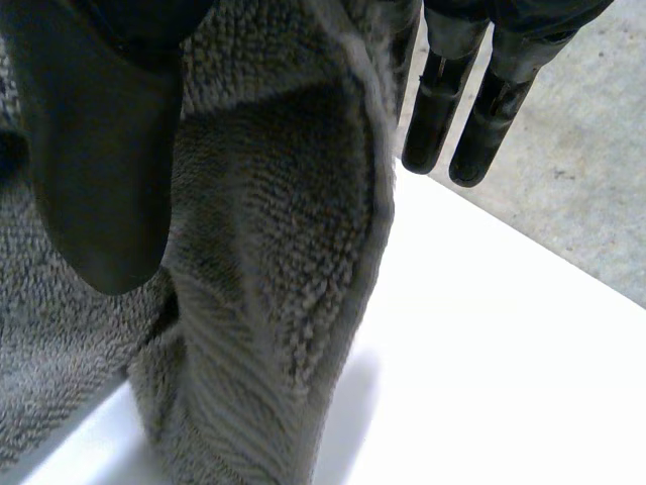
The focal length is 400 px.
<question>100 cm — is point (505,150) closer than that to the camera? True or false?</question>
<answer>True</answer>
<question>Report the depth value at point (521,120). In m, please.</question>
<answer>0.595 m</answer>
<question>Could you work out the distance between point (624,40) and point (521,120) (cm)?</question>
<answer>14.8 cm</answer>
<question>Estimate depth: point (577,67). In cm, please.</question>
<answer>54.7 cm</answer>
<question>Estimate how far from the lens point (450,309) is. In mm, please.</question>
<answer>410 mm</answer>
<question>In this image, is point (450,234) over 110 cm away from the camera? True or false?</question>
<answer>False</answer>
